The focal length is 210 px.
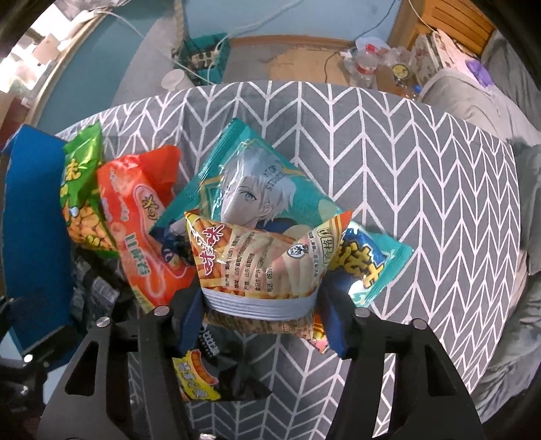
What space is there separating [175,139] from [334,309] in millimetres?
178

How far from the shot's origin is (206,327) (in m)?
0.13

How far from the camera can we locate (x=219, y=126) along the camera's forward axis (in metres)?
0.16

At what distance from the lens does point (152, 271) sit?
13.8 cm

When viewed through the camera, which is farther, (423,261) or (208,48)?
(208,48)

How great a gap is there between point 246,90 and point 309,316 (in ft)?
0.59

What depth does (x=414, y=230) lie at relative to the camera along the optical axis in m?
0.13

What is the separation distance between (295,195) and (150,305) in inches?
5.39

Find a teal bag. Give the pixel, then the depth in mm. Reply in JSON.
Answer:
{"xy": [257, 182], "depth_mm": 120}

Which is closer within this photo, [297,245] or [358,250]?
[297,245]

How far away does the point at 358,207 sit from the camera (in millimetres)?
142

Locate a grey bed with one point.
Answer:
(507, 111)

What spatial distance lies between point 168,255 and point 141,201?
0.04 metres

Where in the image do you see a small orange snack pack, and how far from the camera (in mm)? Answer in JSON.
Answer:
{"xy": [260, 267], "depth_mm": 82}

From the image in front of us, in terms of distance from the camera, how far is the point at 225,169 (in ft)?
0.42

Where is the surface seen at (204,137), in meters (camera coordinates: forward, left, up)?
(0.164, 0.048, 0.069)

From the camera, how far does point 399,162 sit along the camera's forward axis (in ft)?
0.45

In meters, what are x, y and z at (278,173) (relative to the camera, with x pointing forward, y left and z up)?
(0.124, -0.011, 0.027)

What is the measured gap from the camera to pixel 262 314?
8.2 cm

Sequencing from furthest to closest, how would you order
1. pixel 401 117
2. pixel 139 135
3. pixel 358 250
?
pixel 139 135
pixel 401 117
pixel 358 250
